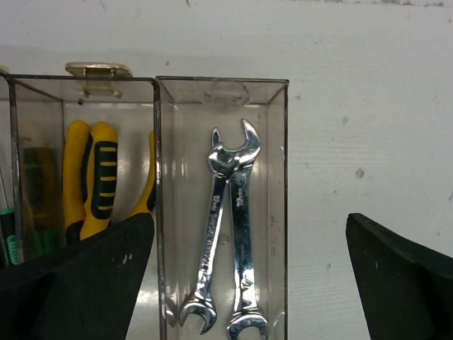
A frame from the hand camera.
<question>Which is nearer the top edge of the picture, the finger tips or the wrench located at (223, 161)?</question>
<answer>The wrench located at (223, 161).</answer>
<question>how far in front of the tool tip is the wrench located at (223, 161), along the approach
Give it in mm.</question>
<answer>91</answer>
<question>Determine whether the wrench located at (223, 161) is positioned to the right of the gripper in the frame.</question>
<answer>No.</answer>
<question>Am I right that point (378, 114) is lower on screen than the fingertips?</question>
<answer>No.</answer>
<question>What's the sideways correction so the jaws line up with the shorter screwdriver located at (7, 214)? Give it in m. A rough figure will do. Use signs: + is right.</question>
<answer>-0.18</answer>
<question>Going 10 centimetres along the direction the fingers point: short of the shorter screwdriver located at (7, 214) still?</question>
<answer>No.</answer>
